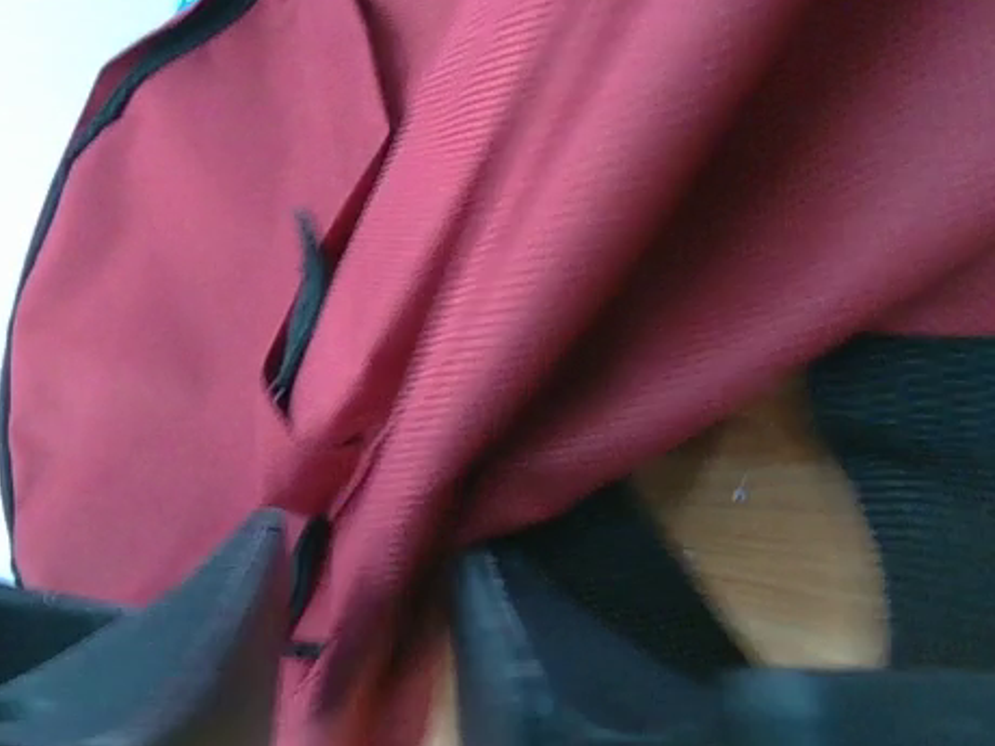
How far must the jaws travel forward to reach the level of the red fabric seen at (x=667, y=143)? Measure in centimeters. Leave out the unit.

1.4

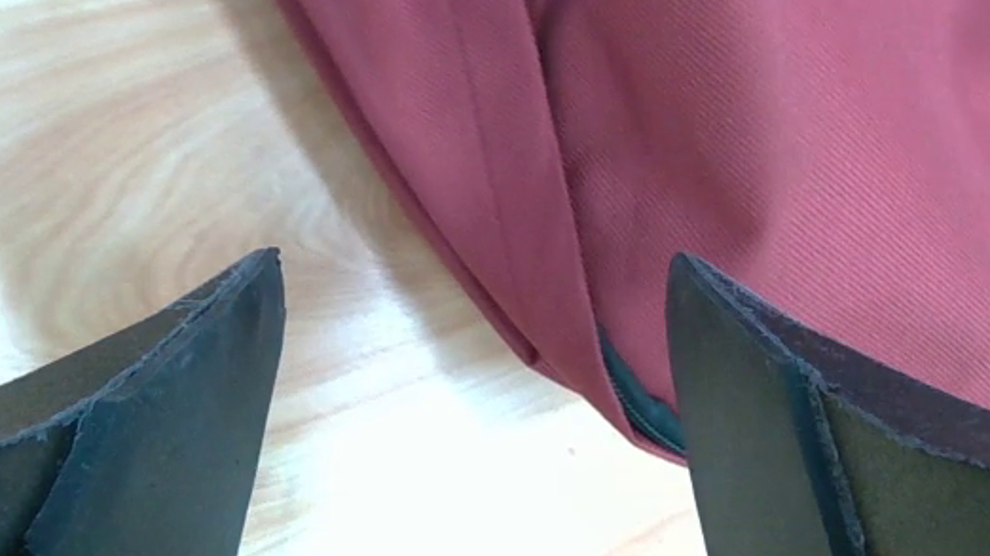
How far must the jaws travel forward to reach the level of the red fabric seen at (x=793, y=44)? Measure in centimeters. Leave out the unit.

4.8

